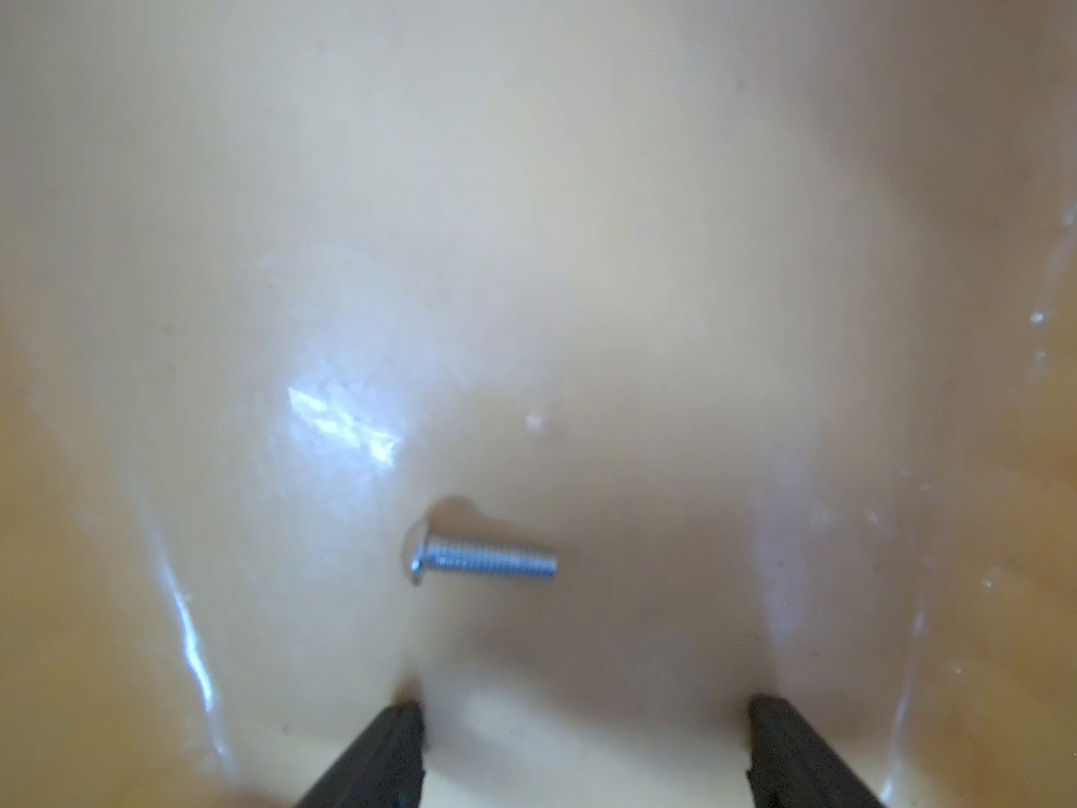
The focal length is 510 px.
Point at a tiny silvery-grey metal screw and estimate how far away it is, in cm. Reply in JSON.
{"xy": [430, 550], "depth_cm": 8.1}
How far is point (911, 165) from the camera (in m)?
0.066
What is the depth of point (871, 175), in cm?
6.6
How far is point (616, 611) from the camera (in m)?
0.087
